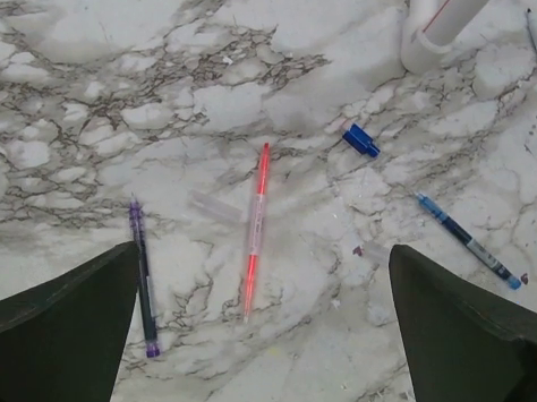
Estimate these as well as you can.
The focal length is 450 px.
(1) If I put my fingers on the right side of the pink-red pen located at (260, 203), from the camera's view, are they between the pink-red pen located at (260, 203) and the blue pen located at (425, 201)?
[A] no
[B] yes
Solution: B
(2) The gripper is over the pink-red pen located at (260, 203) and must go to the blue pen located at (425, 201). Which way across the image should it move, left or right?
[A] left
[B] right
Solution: B
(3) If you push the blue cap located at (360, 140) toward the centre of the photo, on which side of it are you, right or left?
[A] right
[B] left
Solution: A
